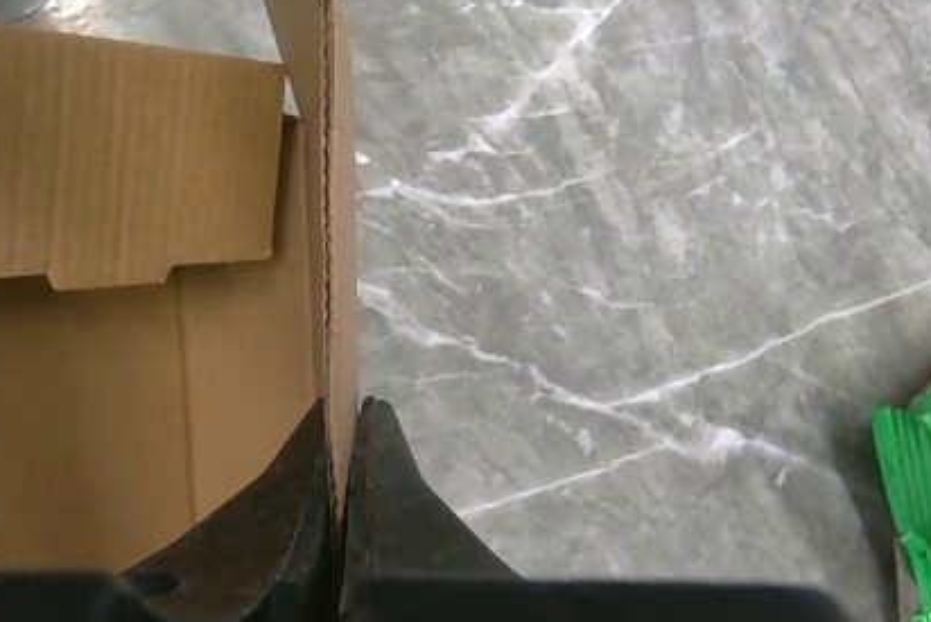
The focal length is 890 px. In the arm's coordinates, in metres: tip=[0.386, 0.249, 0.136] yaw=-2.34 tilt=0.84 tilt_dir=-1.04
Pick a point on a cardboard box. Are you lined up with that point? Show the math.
Cardboard box: at (82, 247)
Spot straight below the gripper: (251, 343)
Offset right in the picture ≈ -0.045 m
Offset up in the picture ≈ 0.029 m
Picture right, in the arm's axes = (cos(yaw), sin(yaw)) = (cos(-2.34), sin(-2.34)) = (-0.696, -0.718)
Picture up, in the arm's axes = (-sin(yaw), cos(yaw)) = (0.718, -0.696)
Move = offset right * picture right + offset up * picture up = -0.045 * (-0.696, -0.718) + 0.029 * (0.718, -0.696) = (0.052, 0.012) m
Target = tip + move = (0.386, 0.249) + (0.052, 0.012) = (0.438, 0.261) m
Distance to move = sqrt(0.052^2 + 0.012^2) = 0.053 m
Lined up (within 0.02 m)? 0.053 >= 0.02, so no
